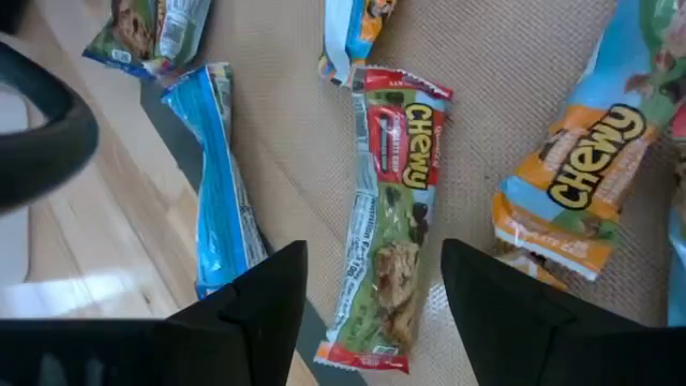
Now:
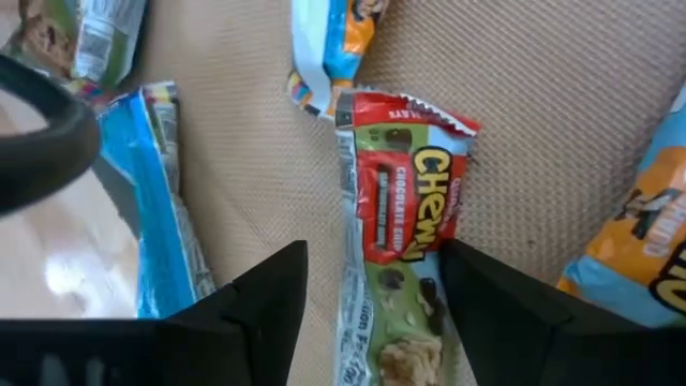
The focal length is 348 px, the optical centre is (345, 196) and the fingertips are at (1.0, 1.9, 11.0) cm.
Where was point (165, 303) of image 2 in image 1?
[220, 225]
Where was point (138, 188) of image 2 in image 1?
[205, 139]
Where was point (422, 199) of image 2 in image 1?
[413, 137]
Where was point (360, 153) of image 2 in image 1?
[368, 107]
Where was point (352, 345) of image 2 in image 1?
[356, 251]
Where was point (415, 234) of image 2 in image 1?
[409, 162]
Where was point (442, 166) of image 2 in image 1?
[425, 116]
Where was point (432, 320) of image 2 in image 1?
[414, 231]
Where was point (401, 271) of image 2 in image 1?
[399, 189]
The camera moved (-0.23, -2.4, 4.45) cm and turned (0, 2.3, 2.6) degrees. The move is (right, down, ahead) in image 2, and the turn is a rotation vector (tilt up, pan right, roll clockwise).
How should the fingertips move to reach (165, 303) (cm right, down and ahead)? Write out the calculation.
In image 1: (220, 225)
Lens distortion: small
Corrected for the turn = (220, 225) rotated by (0, -2.3, -2.6) degrees = (205, 231)
Parallax in y = 231 - 303 = -72 px
Pixels from centre = 231 - 196 = 35 px
Depth = (focal length × move down - pixels from centre × move ahead) / parallax = (348 × (-2.4) - 35 × 4.45) / (-72) = (-835.2 - 155.75) / (-72) = -990.95 / (-72) = 13.8 cm
Right of the camera = (x - centre x) × depth / focal length = (165 - 345) × 13.8 / 348 = -7.1 cm
Down from the camera = (y - centre y) × depth / focal length = (303 - 196) × 13.8 / 348 = 4.2 cm
Offset = (right, down, depth) - fingertips = (-7.1, 4.2, 13.8) - (1.0, 1.9, 11.0) = (-8.1, 2.3, 2.8) cm
Is that point where the fingertips would close? no
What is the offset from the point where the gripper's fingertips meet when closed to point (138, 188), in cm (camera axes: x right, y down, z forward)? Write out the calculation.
In image 1: (205, 139)
Lens distortion: small
Corrected for the turn = (205, 139) rotated by (0, -2.3, -2.6) degrees = (186, 145)
Parallax in x = 186 - 138 = 48 px
Pixels from centre = 186 - 345 = -159 px
Depth = (focal length × move right - pixels from centre × move ahead) / parallax = (348 × (-0.23) - (-159) × 4.45) / 48 = (-80.04 - (-707.55)) / 48 = 627.51 / 48 = 13.1 cm
Right of the camera = (x - centre x) × depth / focal length = (138 - 345) × 13.1 / 348 = -7.8 cm
Down from the camera = (y - centre y) × depth / focal length = (188 - 196) × 13.1 / 348 = -0.3 cm
Offset = (right, down, depth) - fingertips = (-7.8, -0.3, 13.1) - (1.0, 1.9, 11.0) = (-8.8, -2.2, 2.1) cm
Is that point where the fingertips would close? no
